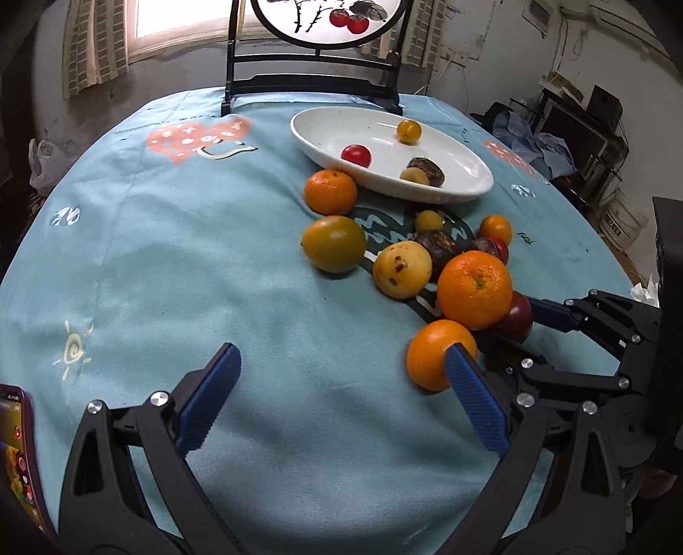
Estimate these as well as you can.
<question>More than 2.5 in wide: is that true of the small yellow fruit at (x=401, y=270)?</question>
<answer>No.</answer>
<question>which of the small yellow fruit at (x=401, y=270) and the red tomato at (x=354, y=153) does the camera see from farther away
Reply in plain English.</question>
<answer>Of the small yellow fruit at (x=401, y=270) and the red tomato at (x=354, y=153), the one farther from the camera is the red tomato.</answer>
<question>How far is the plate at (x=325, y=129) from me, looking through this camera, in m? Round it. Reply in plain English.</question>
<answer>Along the camera's viewing axis, the plate at (x=325, y=129) is 0.32 m out.</answer>
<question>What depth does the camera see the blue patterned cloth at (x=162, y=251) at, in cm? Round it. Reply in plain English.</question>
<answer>The range from the camera to the blue patterned cloth at (x=162, y=251) is 16 cm.</answer>
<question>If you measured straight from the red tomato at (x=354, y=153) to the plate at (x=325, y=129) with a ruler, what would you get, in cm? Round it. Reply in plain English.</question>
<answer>Going straight from the red tomato at (x=354, y=153) to the plate at (x=325, y=129) covers 12 cm.</answer>
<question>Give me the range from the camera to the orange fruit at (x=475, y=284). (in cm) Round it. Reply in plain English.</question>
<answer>The camera is separated from the orange fruit at (x=475, y=284) by 12 cm.</answer>
